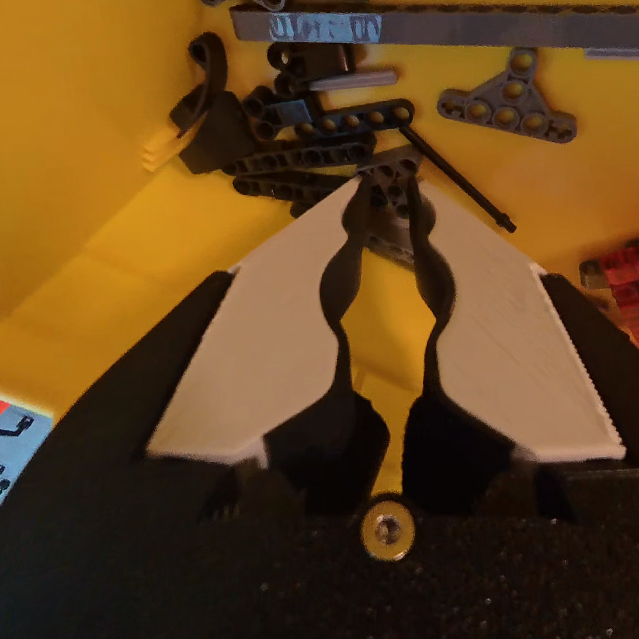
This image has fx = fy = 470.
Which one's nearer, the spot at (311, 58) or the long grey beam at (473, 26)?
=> the long grey beam at (473, 26)
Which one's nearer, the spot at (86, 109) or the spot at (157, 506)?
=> the spot at (157, 506)
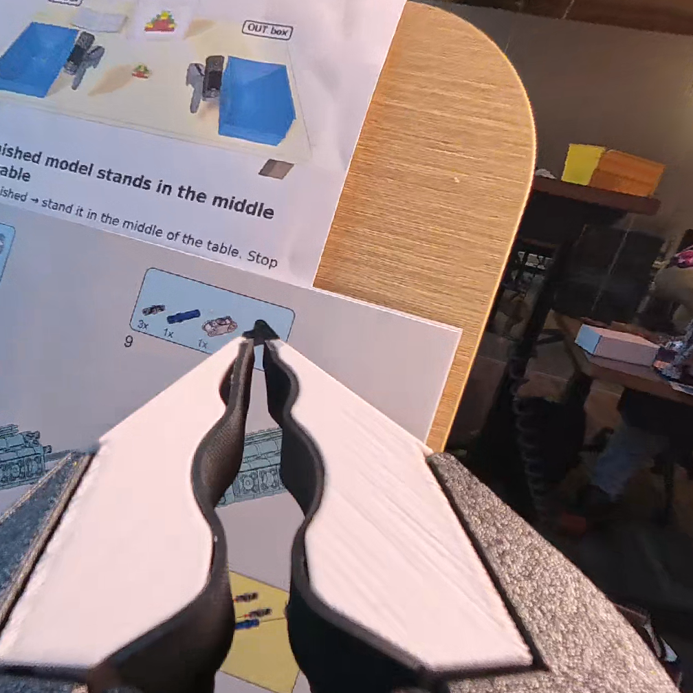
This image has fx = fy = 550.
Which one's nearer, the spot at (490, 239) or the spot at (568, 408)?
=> the spot at (490, 239)
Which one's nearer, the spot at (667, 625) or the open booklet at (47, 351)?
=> the open booklet at (47, 351)
